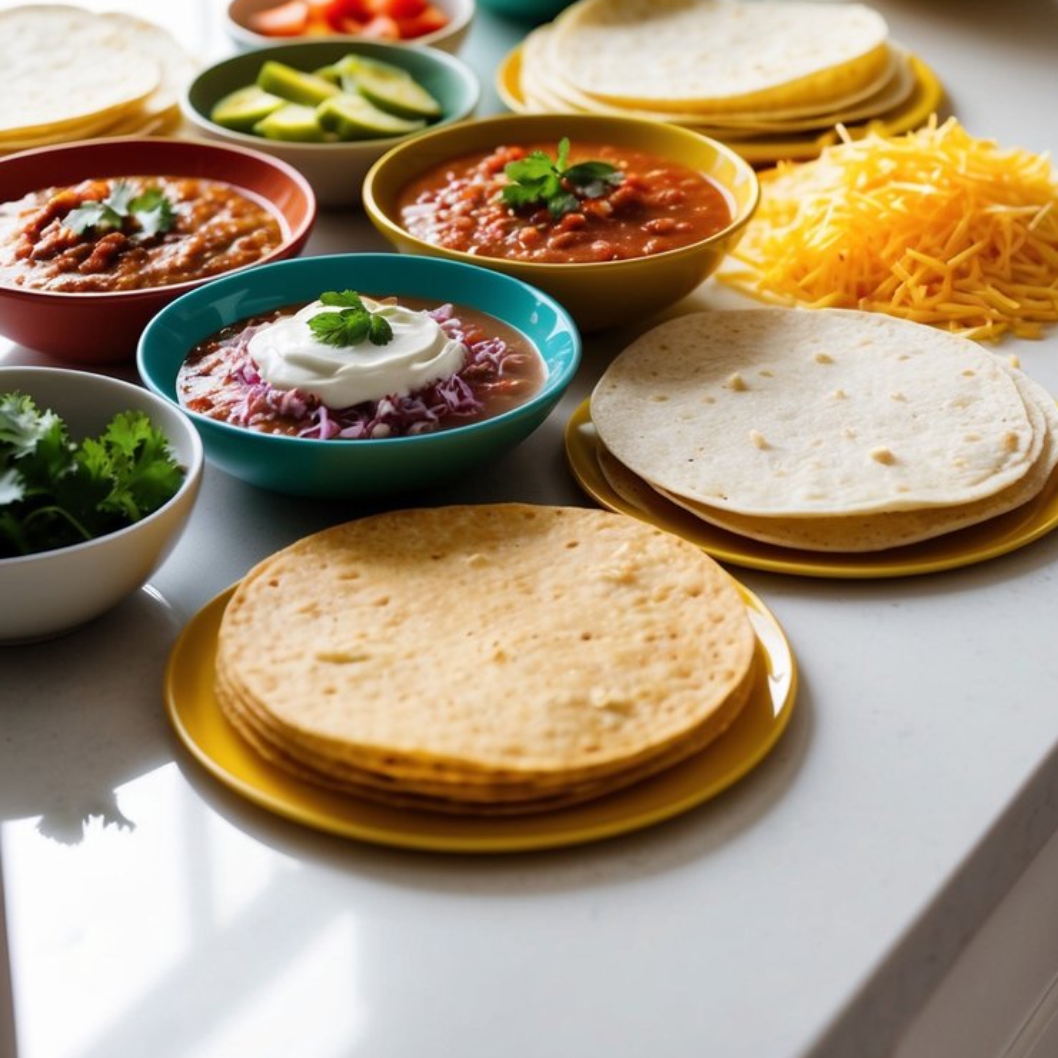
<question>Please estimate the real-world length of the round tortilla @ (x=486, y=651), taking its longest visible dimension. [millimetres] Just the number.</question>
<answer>189</answer>
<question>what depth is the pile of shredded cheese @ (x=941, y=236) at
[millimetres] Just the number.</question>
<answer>1373</answer>
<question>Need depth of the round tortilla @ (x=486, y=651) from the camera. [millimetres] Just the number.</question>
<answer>1101</answer>
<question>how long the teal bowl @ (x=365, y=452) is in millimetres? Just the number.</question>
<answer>172</answer>
